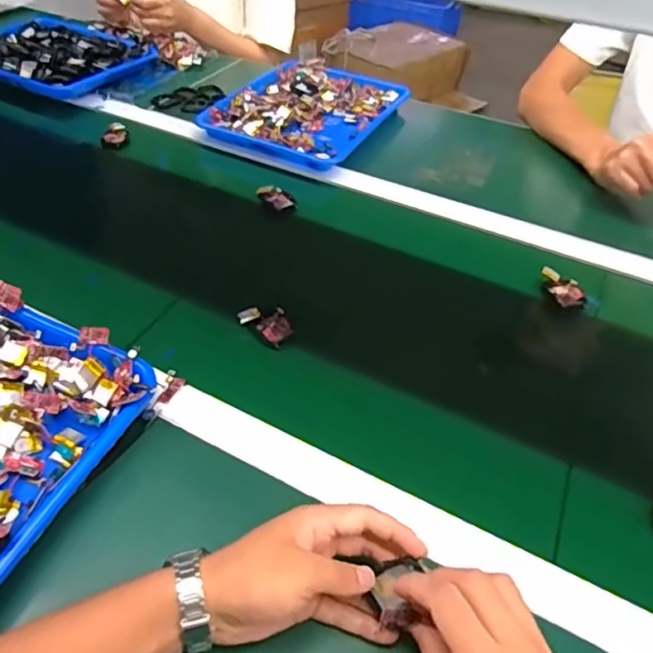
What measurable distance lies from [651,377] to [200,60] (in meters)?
1.04

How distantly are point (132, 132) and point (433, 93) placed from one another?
1.74 m

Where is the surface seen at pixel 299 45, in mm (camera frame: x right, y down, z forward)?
(-121, -1197, 2379)

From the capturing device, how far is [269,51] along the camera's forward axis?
112.5 centimetres

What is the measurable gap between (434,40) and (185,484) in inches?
90.09

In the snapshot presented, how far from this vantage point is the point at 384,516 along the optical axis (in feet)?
1.29

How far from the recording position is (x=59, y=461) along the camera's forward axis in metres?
0.45

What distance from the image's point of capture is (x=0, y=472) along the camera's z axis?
1.428 feet

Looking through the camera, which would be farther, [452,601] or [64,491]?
[64,491]

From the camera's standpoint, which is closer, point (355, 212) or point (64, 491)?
point (64, 491)

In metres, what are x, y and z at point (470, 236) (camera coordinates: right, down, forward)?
(0.177, -0.115, 0.737)

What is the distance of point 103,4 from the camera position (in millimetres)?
995

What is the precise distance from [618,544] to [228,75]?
0.94 m

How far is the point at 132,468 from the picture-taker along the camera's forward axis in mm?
482

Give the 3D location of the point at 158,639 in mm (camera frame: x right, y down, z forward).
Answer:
(-99, 181, 341)

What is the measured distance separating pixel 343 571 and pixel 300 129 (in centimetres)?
66.9

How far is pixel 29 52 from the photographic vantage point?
90.2 centimetres

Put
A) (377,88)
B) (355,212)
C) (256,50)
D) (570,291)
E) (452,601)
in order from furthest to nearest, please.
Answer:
(256,50), (377,88), (355,212), (570,291), (452,601)

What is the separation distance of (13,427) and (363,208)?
0.50 meters

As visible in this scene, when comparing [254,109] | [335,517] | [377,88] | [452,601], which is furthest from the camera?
[377,88]

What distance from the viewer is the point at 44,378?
493 mm

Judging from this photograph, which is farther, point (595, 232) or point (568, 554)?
point (595, 232)

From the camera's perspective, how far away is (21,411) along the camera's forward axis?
455 mm
